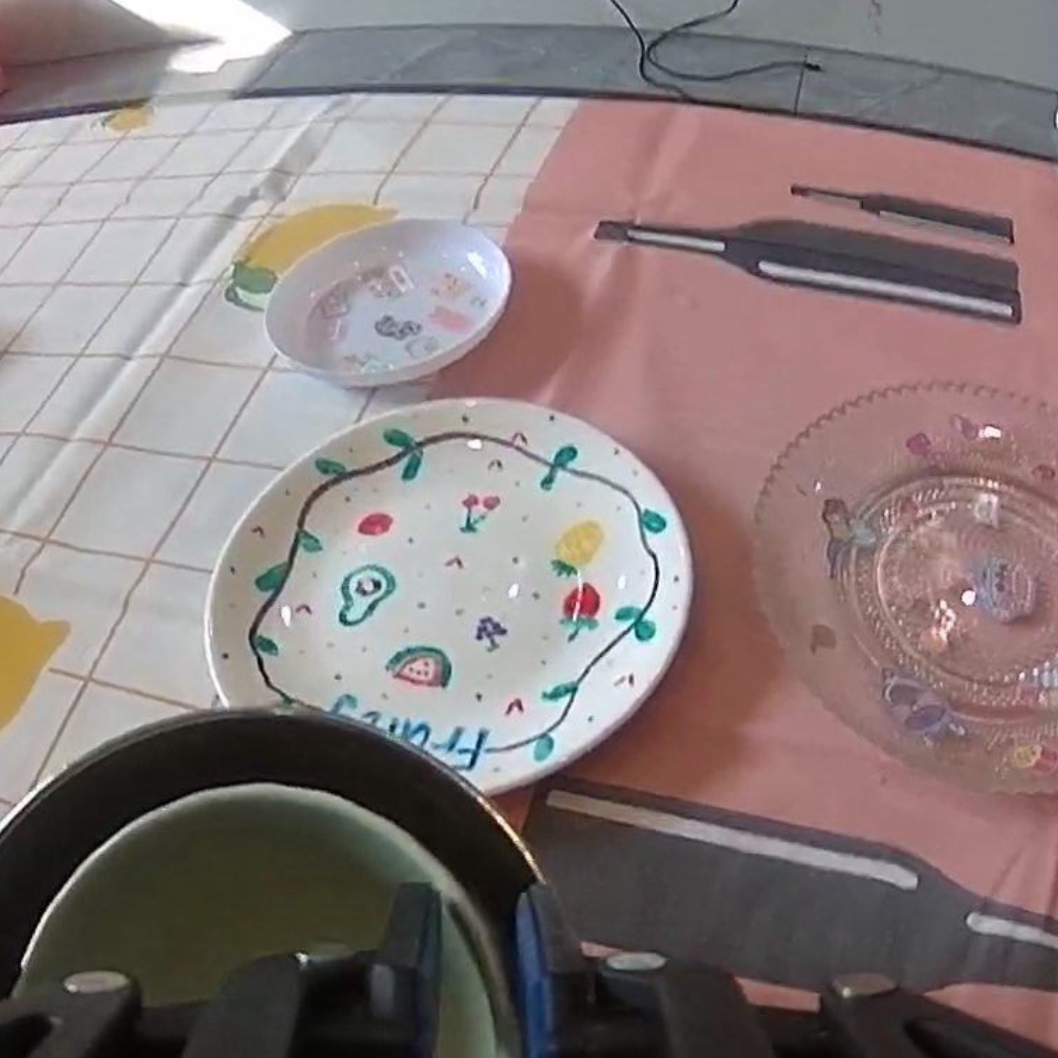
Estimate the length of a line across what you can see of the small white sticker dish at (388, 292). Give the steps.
Real span ≈ 9.7 cm
Opposite edges: (269, 341), (511, 267)
Apparent span = √((511 − 269)² + (341 − 267)²) = 253 px
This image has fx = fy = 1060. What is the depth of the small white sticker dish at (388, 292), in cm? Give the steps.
Depth = focal length × real span ÷ apparent span = 1060 × 9.7 ÷ 253 = 40.6 cm
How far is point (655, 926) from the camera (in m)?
0.26
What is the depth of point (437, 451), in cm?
34.3
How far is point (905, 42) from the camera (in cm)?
114.6
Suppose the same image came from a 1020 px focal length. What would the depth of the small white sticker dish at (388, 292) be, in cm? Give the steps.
Depth = focal length × real span ÷ apparent span = 1020 × 9.7 ÷ 253 = 39.1 cm
